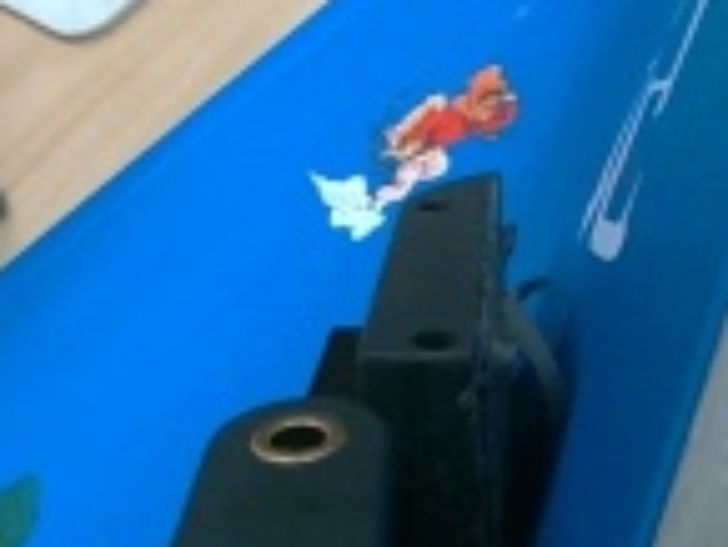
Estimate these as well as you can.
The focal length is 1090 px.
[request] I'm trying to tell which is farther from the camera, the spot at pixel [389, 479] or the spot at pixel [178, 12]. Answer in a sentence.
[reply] Comparing how far the spot at pixel [389, 479] and the spot at pixel [178, 12] are from the camera, the farther is the spot at pixel [178, 12].
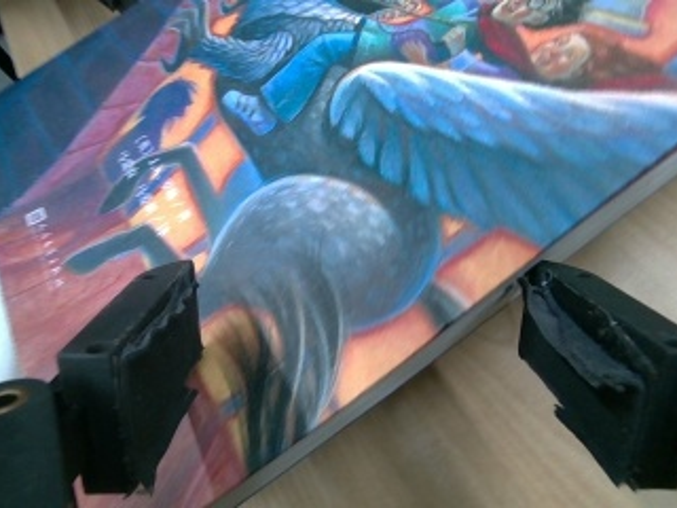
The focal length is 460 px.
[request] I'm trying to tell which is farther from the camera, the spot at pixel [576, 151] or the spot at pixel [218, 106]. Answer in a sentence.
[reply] Comparing how far the spot at pixel [576, 151] and the spot at pixel [218, 106] are from the camera, the farther is the spot at pixel [218, 106].
